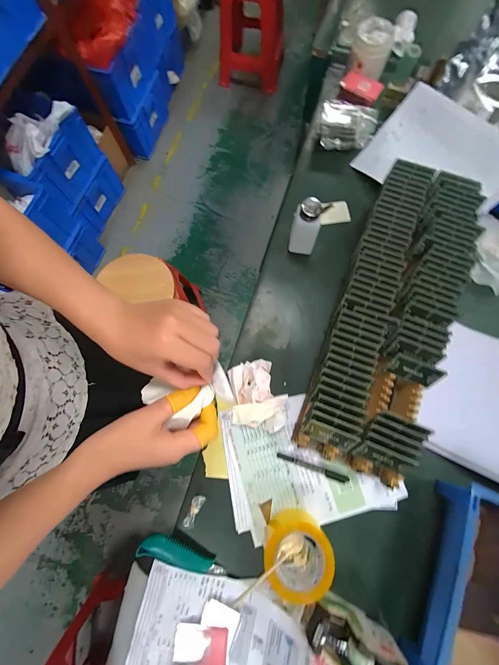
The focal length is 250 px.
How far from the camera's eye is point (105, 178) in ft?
4.375

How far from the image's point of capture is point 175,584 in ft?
1.425

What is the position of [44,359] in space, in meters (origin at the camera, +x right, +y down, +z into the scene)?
(-0.282, 0.037, 0.349)

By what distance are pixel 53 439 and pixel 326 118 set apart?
89.2 cm

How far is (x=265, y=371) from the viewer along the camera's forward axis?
49.4cm

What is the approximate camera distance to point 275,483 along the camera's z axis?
47.8 centimetres

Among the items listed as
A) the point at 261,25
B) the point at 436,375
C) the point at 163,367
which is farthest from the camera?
the point at 261,25

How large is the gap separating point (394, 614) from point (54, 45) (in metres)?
2.216

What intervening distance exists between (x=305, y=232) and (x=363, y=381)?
0.309 meters

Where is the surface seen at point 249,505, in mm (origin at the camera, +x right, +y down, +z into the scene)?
(0, 321, 472)

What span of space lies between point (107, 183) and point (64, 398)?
4.642 feet

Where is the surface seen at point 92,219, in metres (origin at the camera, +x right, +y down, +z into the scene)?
(-0.838, -0.605, 1.359)

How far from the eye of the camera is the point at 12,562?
213 millimetres

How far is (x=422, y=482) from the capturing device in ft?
1.577

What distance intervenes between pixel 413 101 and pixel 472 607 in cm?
97.6

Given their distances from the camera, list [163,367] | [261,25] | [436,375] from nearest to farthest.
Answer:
[163,367] → [436,375] → [261,25]

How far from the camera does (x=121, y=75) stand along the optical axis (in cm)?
130.6

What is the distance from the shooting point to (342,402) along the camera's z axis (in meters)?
0.411

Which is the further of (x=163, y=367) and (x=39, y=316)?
(x=39, y=316)

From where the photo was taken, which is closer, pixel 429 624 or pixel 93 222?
pixel 429 624

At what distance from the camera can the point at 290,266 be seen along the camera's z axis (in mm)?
605

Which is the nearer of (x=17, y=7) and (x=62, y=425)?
(x=62, y=425)

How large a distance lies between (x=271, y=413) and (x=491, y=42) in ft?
2.930
